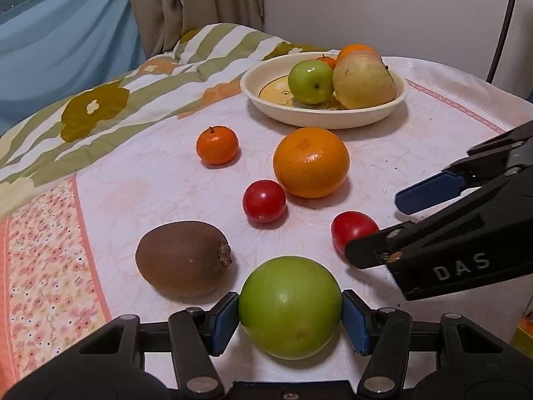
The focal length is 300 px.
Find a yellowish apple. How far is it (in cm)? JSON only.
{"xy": [363, 80], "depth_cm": 25.8}
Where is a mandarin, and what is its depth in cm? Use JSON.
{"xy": [218, 145], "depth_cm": 25.3}
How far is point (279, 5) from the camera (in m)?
1.127
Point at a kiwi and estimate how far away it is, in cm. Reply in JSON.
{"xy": [183, 258], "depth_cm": 16.4}
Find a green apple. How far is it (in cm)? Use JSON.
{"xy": [310, 82], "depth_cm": 29.5}
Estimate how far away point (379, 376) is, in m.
0.064
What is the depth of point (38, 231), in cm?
22.9
